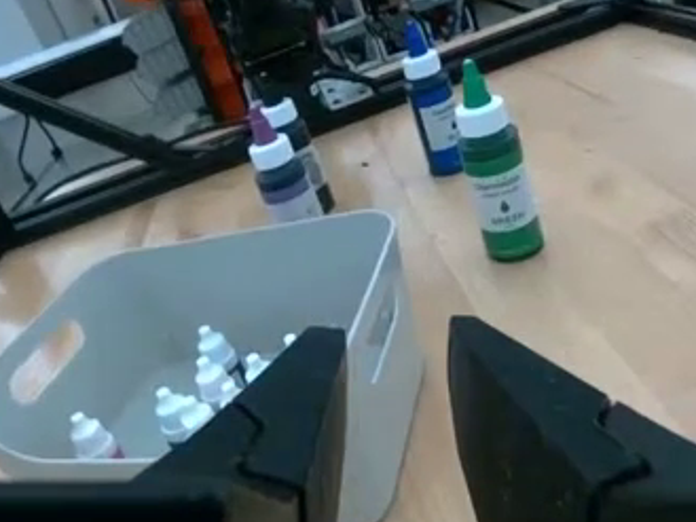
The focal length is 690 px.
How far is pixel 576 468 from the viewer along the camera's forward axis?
65 millimetres

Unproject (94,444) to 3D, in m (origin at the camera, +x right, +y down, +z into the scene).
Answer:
(-0.117, 0.084, 0.316)

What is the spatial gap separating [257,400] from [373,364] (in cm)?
19.7

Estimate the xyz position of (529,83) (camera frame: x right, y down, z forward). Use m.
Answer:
(0.175, -0.172, 0.658)

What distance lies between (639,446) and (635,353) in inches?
10.38

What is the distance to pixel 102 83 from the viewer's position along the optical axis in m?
3.22

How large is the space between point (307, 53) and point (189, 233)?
22.2 cm

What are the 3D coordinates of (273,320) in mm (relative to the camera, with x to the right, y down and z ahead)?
(-42, 33, 391)

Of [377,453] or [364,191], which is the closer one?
[377,453]

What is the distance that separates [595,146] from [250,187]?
322 mm

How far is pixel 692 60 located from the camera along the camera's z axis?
57.4 cm

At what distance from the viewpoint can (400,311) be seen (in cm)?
30.8

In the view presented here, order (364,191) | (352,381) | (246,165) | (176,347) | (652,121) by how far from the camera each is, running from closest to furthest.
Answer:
(352,381) < (176,347) < (652,121) < (364,191) < (246,165)

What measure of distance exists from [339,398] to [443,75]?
17.96 inches

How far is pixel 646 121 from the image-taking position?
504mm

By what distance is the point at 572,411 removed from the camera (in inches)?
2.92

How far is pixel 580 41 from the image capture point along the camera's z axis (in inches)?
28.07

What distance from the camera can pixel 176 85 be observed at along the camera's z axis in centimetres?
272.2

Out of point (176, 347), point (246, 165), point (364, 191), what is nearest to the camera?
point (176, 347)

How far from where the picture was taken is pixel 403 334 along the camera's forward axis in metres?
0.31

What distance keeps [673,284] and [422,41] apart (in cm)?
25.5

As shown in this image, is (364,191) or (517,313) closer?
(517,313)

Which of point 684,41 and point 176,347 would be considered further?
point 684,41
